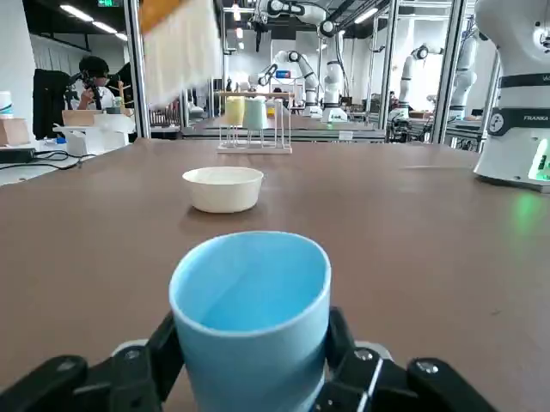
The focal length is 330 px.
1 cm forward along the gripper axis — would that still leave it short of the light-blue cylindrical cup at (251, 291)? yep
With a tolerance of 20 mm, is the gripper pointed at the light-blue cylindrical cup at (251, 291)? yep
